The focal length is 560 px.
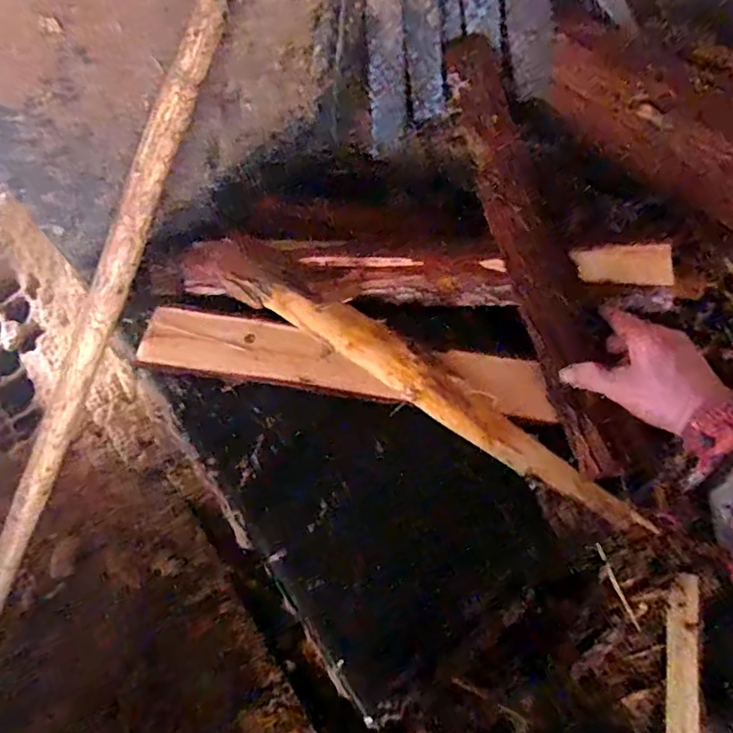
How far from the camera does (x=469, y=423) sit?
1.742 ft

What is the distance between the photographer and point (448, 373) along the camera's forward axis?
0.544m

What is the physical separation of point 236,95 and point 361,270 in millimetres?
221

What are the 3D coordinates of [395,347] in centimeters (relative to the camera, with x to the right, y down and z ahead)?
(2.8, -1.9, 55.5)

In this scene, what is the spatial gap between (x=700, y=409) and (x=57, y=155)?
22.73 inches

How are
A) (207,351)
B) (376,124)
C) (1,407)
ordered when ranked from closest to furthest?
(207,351), (376,124), (1,407)

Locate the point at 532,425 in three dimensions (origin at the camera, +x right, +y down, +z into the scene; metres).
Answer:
(0.154, 0.055, 0.523)

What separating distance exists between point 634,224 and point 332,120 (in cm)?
37.2

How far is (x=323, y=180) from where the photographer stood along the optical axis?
28.12 inches

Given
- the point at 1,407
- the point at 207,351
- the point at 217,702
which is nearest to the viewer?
the point at 207,351

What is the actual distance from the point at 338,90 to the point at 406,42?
0.090 m

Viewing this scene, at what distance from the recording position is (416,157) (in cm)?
71.0

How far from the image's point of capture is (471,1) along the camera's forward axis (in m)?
0.637

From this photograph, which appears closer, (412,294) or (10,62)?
(10,62)

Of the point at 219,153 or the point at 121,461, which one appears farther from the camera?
the point at 121,461

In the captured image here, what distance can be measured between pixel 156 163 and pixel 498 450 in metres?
0.419

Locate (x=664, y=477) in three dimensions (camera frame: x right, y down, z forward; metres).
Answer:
(0.255, 0.095, 0.483)

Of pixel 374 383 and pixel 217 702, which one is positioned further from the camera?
pixel 217 702

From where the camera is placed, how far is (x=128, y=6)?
1.530 feet

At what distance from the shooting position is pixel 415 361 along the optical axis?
54.8 centimetres

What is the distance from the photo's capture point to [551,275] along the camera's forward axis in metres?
0.573

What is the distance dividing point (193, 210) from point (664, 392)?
517 mm

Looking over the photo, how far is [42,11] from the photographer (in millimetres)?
429
